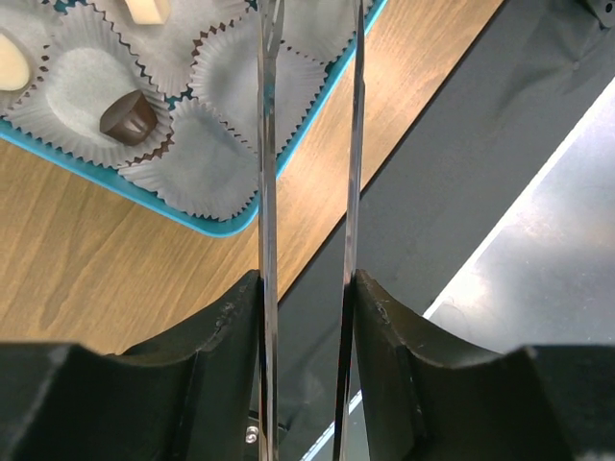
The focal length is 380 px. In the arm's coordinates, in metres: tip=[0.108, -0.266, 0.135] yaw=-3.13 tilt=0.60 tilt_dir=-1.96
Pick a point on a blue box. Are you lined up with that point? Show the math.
Blue box: pixel (106, 177)
Spot straight below the gripper: (262, 201)
Offset right in the image ≈ -0.086 m
Offset up in the image ≈ 0.032 m
Image right, in the arm's axes = (cos(yaw), sin(yaw)) = (cos(-3.13), sin(-3.13)) = (-1.000, -0.012)
Image up, in the arm's axes = (-sin(yaw), cos(yaw)) = (0.012, -1.000)
Move = offset right × image right + offset up × image up = -0.086 × (-1.000, -0.012) + 0.032 × (0.012, -1.000) = (0.086, -0.031) m
Target = tip + move = (0.108, -0.266) + (0.086, -0.031) = (0.194, -0.297) m
Length of the move = √(0.086² + (-0.031)²) = 0.091 m
Lined up (within 0.02 m)? 0.091 ≥ 0.02, so no
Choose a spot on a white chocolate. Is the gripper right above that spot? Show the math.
White chocolate: pixel (17, 72)
Spot straight below the gripper: (262, 201)
Offset right in the image ≈ -0.126 m
Offset up in the image ≈ 0.083 m
Image right, in the arm's axes = (cos(yaw), sin(yaw)) = (cos(-3.13), sin(-3.13)) = (-1.000, -0.012)
Image up, in the arm's axes = (-sin(yaw), cos(yaw)) = (0.012, -1.000)
Move = offset right × image right + offset up × image up = -0.126 × (-1.000, -0.012) + 0.083 × (0.012, -1.000) = (0.127, -0.081) m
Target = tip + move = (0.108, -0.266) + (0.127, -0.081) = (0.235, -0.347) m
Length of the move = √(0.127² + (-0.081)²) = 0.151 m
Lined up (within 0.02 m)? 0.151 ≥ 0.02, so no
